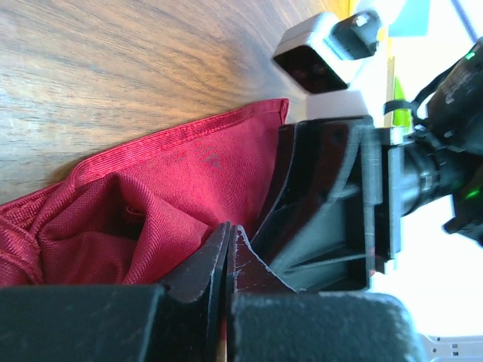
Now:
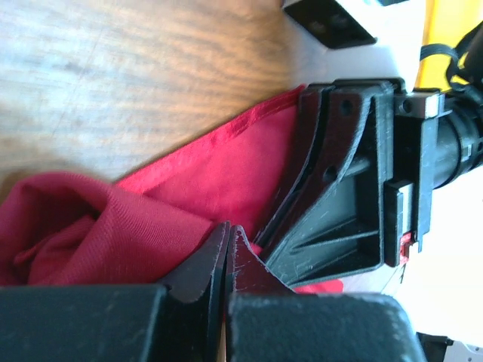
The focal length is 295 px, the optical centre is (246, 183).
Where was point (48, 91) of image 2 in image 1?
[73, 87]
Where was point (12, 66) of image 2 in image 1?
[45, 63]
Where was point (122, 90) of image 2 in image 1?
[131, 92]
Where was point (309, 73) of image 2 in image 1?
[268, 91]
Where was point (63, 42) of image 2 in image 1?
[86, 45]
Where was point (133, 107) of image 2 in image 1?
[139, 108]
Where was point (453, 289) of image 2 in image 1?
[400, 288]
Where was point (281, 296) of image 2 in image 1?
on the gripper
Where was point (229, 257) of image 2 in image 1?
on the gripper
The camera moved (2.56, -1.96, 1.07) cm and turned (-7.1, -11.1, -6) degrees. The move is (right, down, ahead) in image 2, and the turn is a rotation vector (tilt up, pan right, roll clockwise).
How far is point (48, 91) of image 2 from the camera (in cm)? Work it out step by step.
Match in image 1: (73, 87)
Lens distortion: small
Corrected for the turn = (73, 87) rotated by (7.1, 11.1, 6) degrees = (148, 41)
Shift in x = 148 − 48 = 100 px
Pixels from centre = 148 − 246 = -98 px
Depth = (focal length × move right − pixels from centre × move ahead) ÷ shift = (295 × 2.56 − (-98) × 1.07) ÷ 100 = (755.2 − (-104.86)) ÷ 100 = 860.06 ÷ 100 = 8.6 cm
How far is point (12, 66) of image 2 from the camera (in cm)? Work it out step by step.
Match in image 1: (45, 63)
Lens distortion: small
Corrected for the turn = (45, 63) rotated by (7.1, 11.1, 6) degrees = (125, 16)
Shift in x = 125 − 12 = 113 px
Pixels from centre = 125 − 246 = -121 px
Depth = (focal length × move right − pixels from centre × move ahead) ÷ shift = (295 × 2.56 − (-121) × 1.07) ÷ 113 = (755.2 − (-129.47)) ÷ 113 = 884.67 ÷ 113 = 7.8 cm
